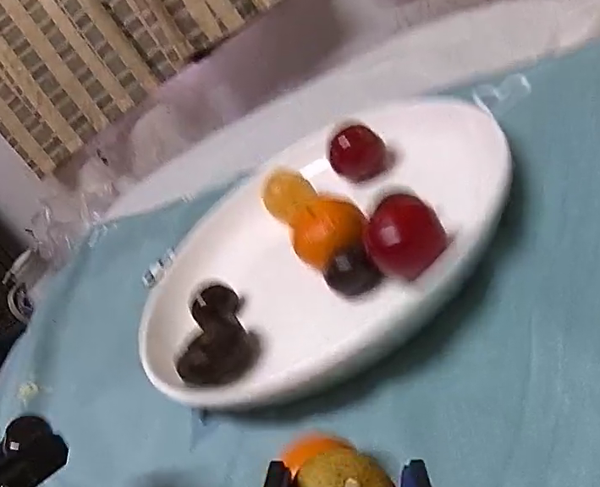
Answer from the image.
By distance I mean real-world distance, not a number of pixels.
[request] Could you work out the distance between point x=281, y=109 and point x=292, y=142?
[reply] 11.9cm
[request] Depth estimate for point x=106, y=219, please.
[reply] 82.5cm
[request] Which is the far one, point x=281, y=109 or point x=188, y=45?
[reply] point x=188, y=45
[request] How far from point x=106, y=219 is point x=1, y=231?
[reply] 108.8cm
